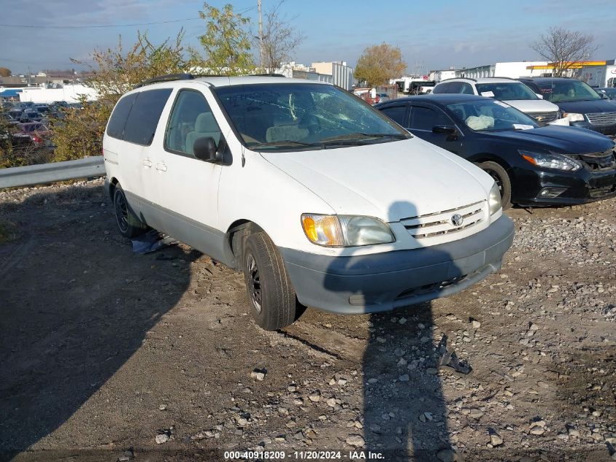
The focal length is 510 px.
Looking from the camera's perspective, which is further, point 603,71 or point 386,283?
point 603,71

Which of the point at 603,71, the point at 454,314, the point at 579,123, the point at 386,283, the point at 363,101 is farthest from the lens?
the point at 603,71

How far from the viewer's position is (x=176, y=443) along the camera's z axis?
109 inches

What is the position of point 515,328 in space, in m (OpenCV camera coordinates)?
(1.54, 0.72, 3.80)

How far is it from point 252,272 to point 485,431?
1929 mm

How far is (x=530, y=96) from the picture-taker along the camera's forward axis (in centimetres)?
1168

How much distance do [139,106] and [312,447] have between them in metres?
4.27

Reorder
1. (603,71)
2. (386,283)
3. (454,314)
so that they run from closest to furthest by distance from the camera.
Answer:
(386,283), (454,314), (603,71)

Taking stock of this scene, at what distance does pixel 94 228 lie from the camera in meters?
6.85

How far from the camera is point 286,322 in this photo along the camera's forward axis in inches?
148

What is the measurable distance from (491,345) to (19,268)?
4.79 metres

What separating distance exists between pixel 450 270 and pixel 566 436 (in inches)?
46.2

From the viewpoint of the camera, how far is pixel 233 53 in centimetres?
1397

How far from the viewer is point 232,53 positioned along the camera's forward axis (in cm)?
1394

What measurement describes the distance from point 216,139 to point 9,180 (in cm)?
503

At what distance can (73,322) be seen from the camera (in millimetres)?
4233

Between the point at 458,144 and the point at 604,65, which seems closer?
the point at 458,144

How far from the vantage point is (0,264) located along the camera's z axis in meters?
5.64

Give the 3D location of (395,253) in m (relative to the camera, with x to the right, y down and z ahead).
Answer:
(0.56, 0.15, 3.29)

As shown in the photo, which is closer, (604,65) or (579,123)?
(579,123)

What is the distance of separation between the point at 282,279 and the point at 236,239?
0.74m

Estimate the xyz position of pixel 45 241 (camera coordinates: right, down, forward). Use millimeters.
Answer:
(-3268, 127, 6396)

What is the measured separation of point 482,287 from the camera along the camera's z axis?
14.8 ft
